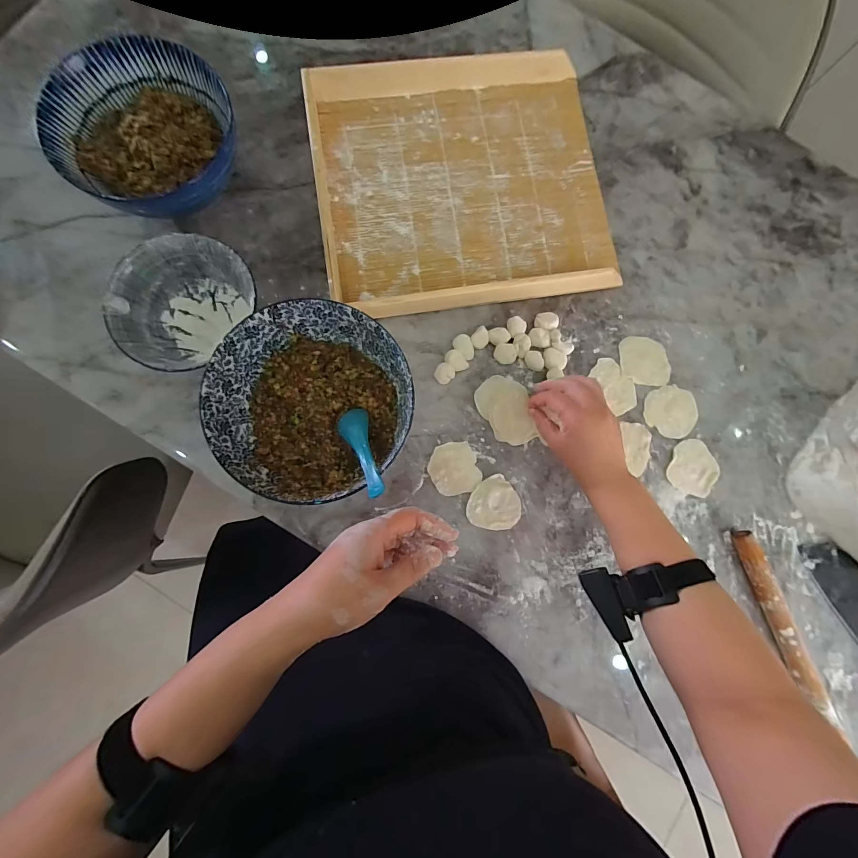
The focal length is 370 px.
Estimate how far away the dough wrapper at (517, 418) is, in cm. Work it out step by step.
Endpoints: (510, 385), (526, 444)
Real size ≈ 8.0 cm
Size in pixels = sqrt((526 - 510)^2 + (444 - 385)^2) = 61 px
Depth = focal length * real size / size in pixels = 370 * 8.0 / 61 = 48.5 cm
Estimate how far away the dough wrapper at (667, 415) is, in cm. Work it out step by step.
Endpoints: (642, 412), (698, 412)
Real size ≈ 7.6 cm
Size in pixels = 698 - 642 = 56 px
Depth = focal length * real size / size in pixels = 370 * 7.6 / 56 = 50.2 cm
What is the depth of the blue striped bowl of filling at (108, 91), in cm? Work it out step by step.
Endpoints: (35, 128), (235, 128)
Real size ≈ 25.0 cm
Size in pixels = 235 - 35 = 200 px
Depth = focal length * real size / size in pixels = 370 * 25.0 / 200 = 46.2 cm
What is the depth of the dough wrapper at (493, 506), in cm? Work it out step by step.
Endpoints: (495, 474), (495, 531)
Real size ≈ 7.3 cm
Size in pixels = 531 - 474 = 57 px
Depth = focal length * real size / size in pixels = 370 * 7.3 / 57 = 47.4 cm
